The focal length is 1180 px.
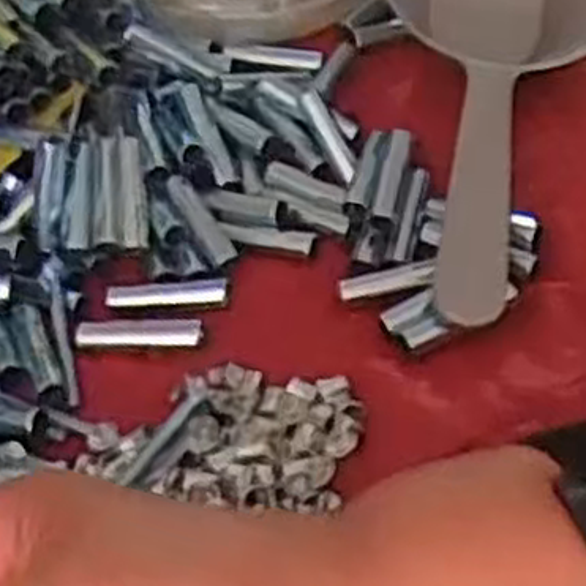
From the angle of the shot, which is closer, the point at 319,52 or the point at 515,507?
the point at 515,507

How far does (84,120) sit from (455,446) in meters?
0.222

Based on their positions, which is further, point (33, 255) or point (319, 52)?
point (319, 52)

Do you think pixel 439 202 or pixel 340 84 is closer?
pixel 439 202

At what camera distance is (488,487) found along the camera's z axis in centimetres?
29.1

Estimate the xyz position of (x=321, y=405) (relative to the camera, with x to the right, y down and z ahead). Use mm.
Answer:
(10, 38, 411)

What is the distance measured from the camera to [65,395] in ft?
1.422

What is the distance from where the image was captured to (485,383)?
0.407 metres

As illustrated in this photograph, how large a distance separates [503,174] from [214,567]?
244 millimetres

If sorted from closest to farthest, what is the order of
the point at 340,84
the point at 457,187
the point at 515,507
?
the point at 515,507 < the point at 457,187 < the point at 340,84

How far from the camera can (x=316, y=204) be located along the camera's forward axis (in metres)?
0.477

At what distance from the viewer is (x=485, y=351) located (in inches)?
16.39

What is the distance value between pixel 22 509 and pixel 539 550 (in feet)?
0.390

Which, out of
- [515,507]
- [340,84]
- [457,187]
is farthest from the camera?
[340,84]

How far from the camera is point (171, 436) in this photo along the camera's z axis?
40.5 centimetres

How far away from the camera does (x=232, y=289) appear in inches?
17.82

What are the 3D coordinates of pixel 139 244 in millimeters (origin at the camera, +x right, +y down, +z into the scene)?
(-60, -19, 464)

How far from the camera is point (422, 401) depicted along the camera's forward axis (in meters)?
0.403

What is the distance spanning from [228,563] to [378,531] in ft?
0.125

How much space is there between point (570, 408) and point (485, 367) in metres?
0.032

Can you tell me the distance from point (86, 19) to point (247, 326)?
15.3 cm

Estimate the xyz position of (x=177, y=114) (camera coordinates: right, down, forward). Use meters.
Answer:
(-0.049, -0.076, 0.503)

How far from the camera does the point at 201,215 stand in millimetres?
478
